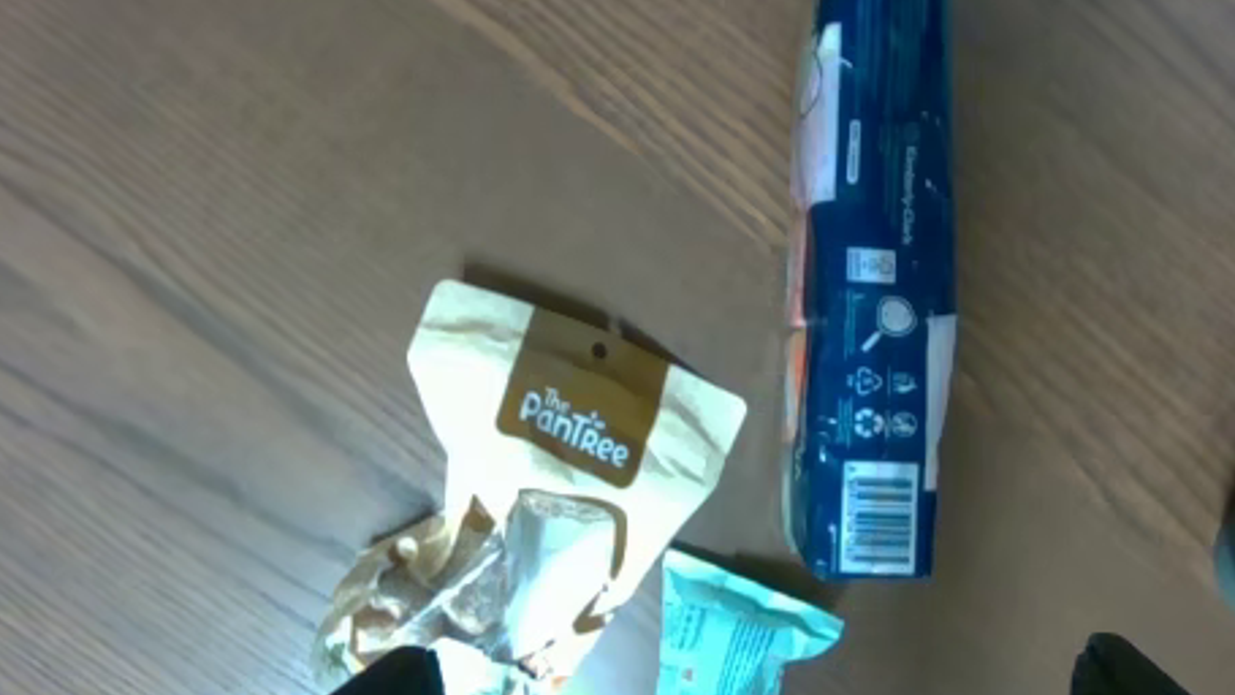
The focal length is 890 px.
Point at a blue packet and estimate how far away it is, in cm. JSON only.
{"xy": [872, 166], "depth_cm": 36.7}
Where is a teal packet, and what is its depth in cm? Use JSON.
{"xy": [739, 628], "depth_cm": 39.3}
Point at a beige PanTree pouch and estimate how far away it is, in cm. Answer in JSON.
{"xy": [582, 427], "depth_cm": 38.6}
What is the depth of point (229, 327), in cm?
41.6
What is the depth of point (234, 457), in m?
0.415
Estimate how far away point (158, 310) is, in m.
0.414
